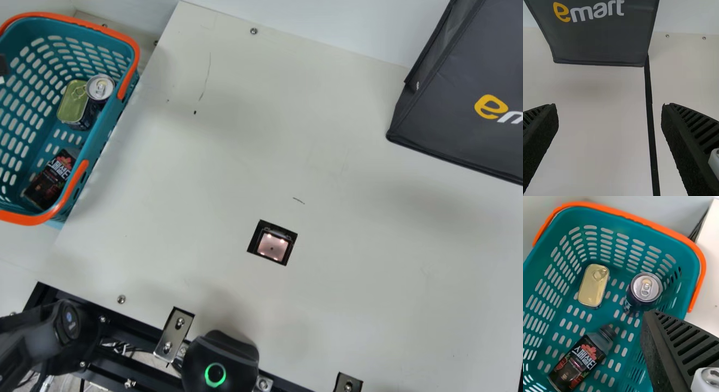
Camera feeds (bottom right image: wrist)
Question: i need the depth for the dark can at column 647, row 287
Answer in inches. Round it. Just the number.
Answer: 14

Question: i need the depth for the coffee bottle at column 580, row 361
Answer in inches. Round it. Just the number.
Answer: 16

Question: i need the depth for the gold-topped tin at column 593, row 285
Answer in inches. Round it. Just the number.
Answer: 19

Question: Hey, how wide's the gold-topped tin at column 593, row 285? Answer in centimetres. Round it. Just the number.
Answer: 6

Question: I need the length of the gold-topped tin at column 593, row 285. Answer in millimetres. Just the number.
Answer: 102

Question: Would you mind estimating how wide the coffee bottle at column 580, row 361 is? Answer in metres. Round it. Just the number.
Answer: 0.06

